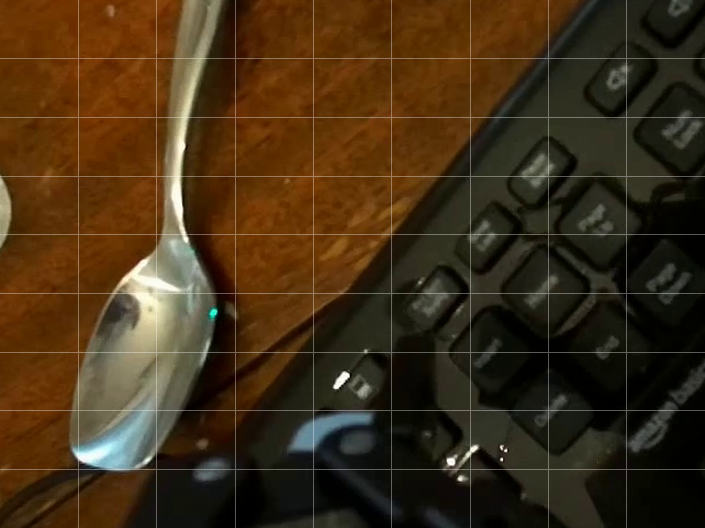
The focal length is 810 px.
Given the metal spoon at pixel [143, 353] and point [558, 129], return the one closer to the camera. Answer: I'd say point [558, 129].
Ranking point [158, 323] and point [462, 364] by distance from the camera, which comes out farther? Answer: Probably point [158, 323].
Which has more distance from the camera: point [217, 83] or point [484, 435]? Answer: point [217, 83]
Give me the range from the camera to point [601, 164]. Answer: Looks like 0.173 m.
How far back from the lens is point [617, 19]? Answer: About 0.172 m.
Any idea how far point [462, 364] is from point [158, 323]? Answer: 0.092 m
